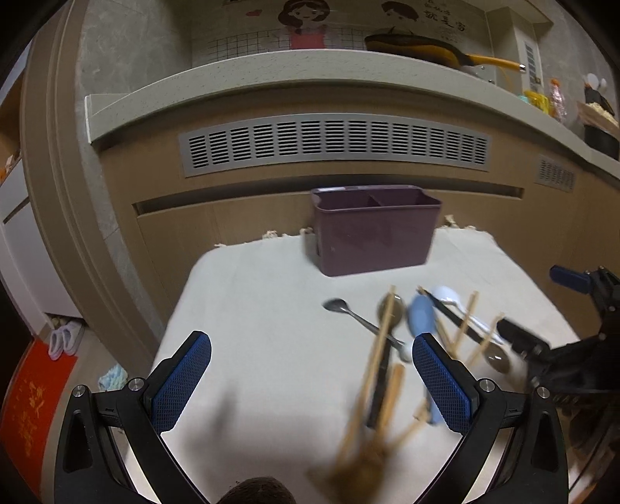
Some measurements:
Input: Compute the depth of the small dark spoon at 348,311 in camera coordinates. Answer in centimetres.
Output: Around 28.4 centimetres.
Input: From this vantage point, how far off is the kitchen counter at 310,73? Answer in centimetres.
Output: Estimated at 26.6 centimetres.
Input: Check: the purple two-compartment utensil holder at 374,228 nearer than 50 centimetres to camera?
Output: Yes
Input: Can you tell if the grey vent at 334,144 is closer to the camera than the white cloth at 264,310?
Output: No
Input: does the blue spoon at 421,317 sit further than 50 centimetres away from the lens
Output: No
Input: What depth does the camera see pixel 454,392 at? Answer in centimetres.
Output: Estimated at 6.5 centimetres.
